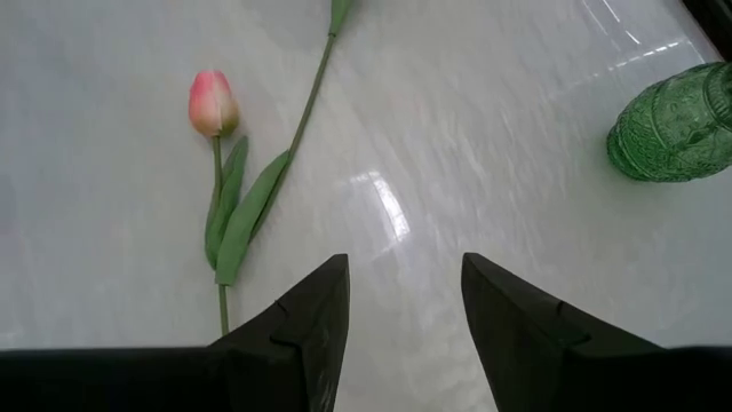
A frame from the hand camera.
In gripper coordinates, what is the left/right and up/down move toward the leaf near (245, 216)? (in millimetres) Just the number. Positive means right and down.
(-94, 37)

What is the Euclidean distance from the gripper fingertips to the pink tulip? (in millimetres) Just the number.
201

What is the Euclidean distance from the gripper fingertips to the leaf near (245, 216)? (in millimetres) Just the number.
169

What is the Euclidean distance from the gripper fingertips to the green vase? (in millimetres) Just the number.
233

